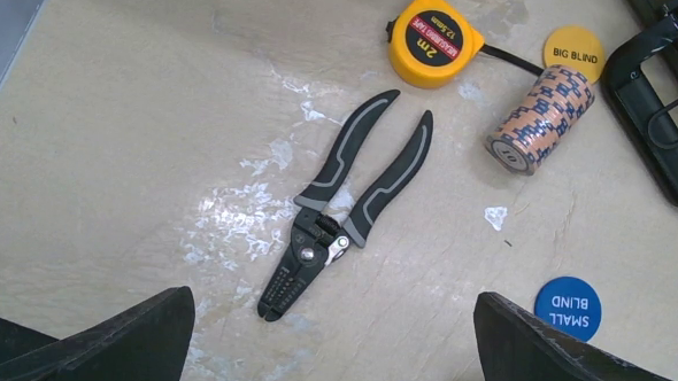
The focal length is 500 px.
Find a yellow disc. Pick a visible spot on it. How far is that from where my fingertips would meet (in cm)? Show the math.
Where the fingertips would meet: at (333, 299), depth: about 14.8 cm
Yellow disc: at (571, 51), depth: about 36.6 cm
Forward = object depth - fingertip depth = 36.6 - 14.8 = 21.8 cm
Right of the fingertips: about 16.6 cm
Down from the fingertips: about -14.8 cm
Total distance = sqrt(forward^2 + right^2 + down^2) = sqrt(21.8^2 + 16.6^2 + (-14.8)^2) = 31.1 cm
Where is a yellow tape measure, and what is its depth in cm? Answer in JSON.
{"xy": [434, 37], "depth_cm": 33.6}
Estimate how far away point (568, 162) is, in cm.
36.1
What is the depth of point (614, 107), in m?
0.362
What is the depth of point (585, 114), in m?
0.366
